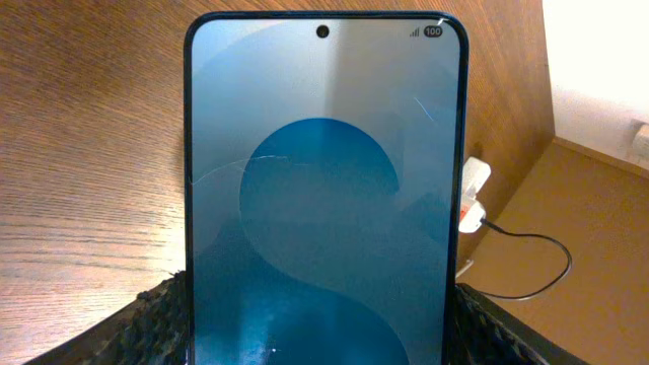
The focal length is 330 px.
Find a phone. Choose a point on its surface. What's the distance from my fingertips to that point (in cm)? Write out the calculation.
Where the fingertips would meet: at (321, 299), depth: about 9.5 cm
Phone: at (326, 91), depth: about 8.9 cm
Forward = object depth - fingertip depth = 8.9 - 9.5 = -0.6 cm
Right of the fingertips: about 0.1 cm
Down from the fingertips: about -5.8 cm
Straight-line distance = sqrt(forward^2 + right^2 + down^2) = sqrt((-0.6)^2 + 0.1^2 + (-5.8)^2) = 5.8 cm
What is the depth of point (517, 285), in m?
0.79
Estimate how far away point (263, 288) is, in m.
0.10
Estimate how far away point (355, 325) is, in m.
0.10
